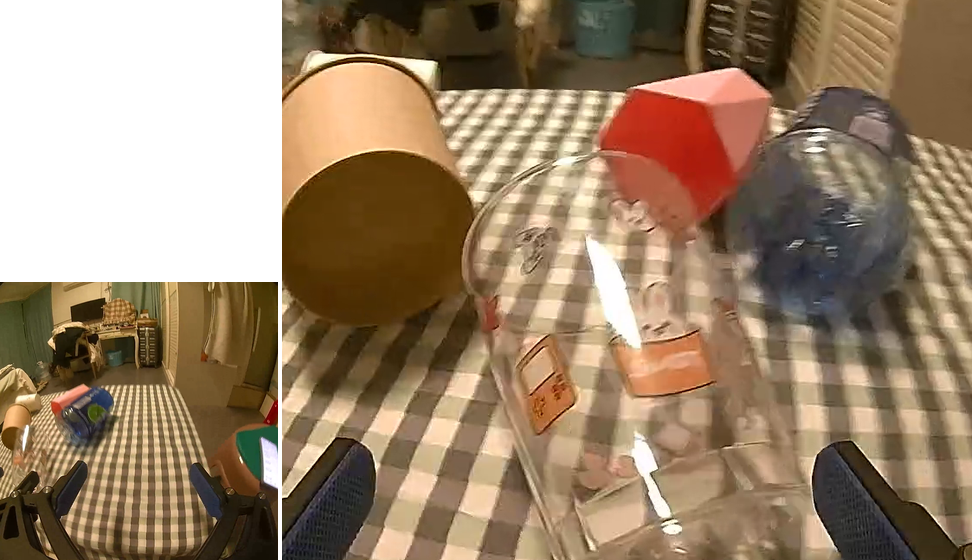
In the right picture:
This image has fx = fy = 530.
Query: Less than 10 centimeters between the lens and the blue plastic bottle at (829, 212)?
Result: no
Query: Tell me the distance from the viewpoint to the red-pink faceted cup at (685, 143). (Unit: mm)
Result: 224 millimeters
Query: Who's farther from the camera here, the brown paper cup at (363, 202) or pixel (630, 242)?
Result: the brown paper cup at (363, 202)
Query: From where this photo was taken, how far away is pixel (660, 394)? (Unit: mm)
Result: 101 millimeters
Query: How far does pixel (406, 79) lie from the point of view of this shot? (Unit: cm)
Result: 20.7 centimeters
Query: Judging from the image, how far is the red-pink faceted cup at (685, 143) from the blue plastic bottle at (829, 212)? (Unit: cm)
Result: 7.4 centimeters
